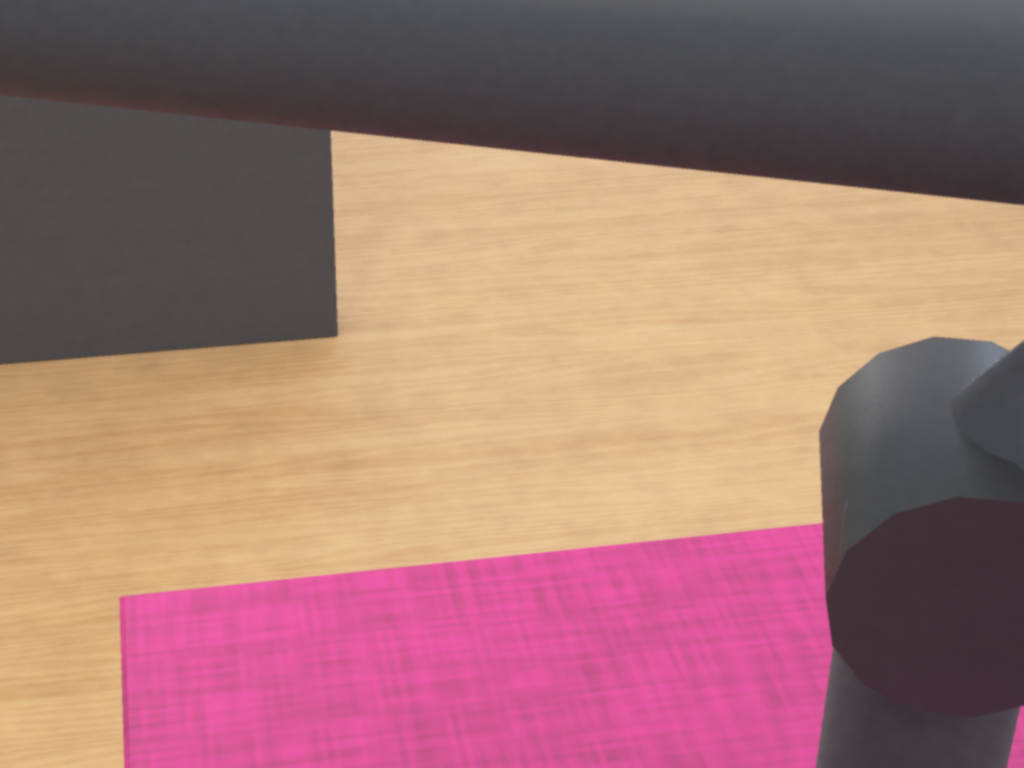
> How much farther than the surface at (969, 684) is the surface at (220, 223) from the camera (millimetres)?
Close to 2026 mm.
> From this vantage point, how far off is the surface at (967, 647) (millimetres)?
It's 360 mm away.
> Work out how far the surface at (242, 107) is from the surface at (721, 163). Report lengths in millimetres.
Approximately 109 mm.
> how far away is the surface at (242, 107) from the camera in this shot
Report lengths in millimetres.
Roughly 408 mm.
